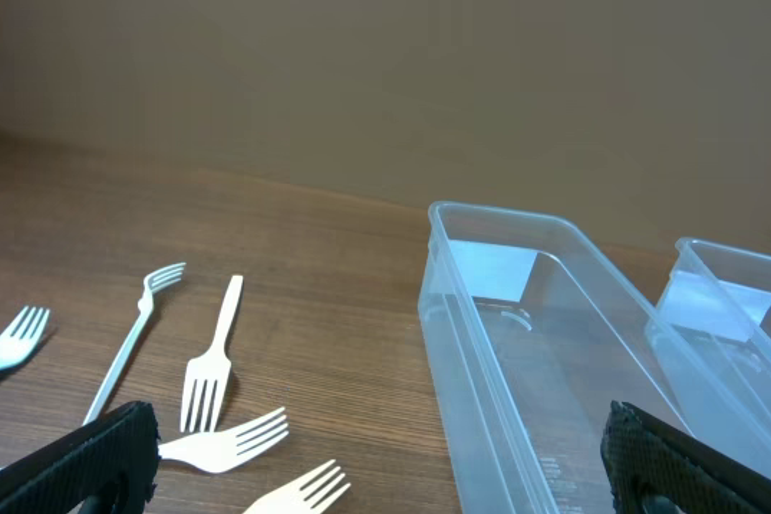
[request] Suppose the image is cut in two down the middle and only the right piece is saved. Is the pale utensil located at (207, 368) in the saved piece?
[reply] no
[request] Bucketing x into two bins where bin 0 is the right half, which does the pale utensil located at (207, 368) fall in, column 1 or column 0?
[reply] column 1
